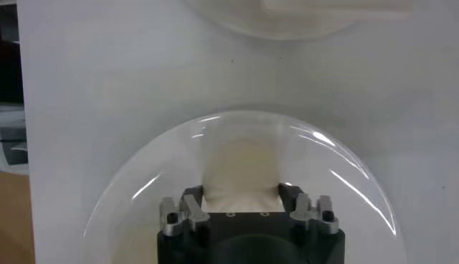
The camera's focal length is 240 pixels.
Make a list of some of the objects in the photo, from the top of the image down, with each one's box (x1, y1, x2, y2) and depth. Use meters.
1. clear plate: [186, 0, 358, 40], 0.245 m
2. white plastic object: [0, 104, 29, 175], 0.712 m
3. clear plate: [84, 111, 406, 264], 0.225 m

